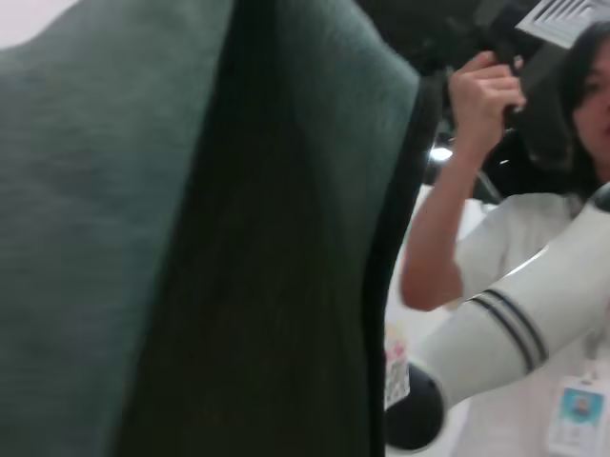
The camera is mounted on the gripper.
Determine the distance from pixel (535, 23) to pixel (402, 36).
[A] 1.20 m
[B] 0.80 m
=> B
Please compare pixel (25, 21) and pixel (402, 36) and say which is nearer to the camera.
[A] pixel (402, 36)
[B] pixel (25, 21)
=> B
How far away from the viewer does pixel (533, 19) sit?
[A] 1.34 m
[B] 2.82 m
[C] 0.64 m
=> B
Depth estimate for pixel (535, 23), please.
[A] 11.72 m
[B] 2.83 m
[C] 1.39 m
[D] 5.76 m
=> B
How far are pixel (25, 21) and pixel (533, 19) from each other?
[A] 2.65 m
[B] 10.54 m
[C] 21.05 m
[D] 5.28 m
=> A
